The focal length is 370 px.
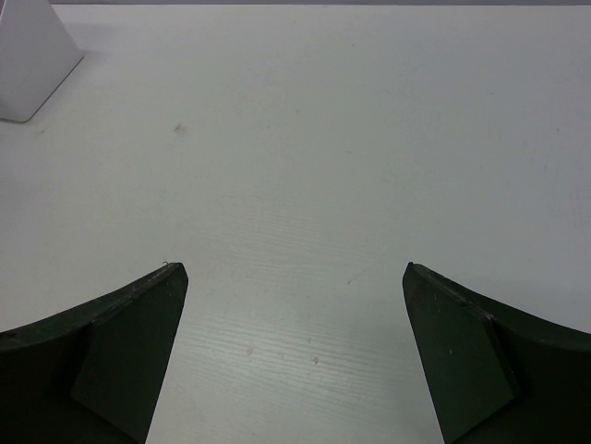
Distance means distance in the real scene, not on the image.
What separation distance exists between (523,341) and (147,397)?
10.4cm

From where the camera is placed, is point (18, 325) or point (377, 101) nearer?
point (18, 325)

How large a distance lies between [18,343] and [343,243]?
0.898 feet

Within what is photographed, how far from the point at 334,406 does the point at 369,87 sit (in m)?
0.333

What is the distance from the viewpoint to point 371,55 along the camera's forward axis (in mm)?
447

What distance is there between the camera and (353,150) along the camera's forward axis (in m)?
0.375

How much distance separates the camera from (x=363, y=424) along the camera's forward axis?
0.251m

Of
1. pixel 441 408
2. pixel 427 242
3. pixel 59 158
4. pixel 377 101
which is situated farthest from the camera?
pixel 59 158

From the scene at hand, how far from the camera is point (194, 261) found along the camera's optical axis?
1.101 feet

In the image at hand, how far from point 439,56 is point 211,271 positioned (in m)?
0.358

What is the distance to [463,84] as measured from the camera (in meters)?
0.399

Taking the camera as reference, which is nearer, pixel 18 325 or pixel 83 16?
pixel 18 325

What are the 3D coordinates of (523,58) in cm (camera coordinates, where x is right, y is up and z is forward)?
(26.1, 18.3, 40.6)

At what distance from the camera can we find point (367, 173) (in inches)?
14.08

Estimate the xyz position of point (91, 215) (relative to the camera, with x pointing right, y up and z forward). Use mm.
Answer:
(-212, 6, 382)

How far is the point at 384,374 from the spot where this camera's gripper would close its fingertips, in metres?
0.162

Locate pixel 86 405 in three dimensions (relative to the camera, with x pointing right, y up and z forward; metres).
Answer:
(-0.046, -0.041, 0.080)

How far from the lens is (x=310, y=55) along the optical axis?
1.519ft

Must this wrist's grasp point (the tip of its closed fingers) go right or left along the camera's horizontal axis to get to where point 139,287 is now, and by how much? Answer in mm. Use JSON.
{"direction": "left", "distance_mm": 48}

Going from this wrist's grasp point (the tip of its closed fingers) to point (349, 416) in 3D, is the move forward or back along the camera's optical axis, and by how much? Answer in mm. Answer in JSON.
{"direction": "forward", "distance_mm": 105}

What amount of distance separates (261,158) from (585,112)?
32.8 cm

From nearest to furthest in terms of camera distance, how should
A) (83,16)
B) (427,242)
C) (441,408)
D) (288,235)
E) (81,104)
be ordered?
1. (441,408)
2. (427,242)
3. (288,235)
4. (81,104)
5. (83,16)

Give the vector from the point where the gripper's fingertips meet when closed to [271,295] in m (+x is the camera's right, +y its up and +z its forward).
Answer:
(-0.017, -0.042, 0.159)

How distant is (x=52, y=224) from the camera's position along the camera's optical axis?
1.256 feet

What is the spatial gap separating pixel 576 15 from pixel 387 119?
0.276m

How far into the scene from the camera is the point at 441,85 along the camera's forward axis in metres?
0.403

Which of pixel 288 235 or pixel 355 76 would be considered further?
pixel 355 76
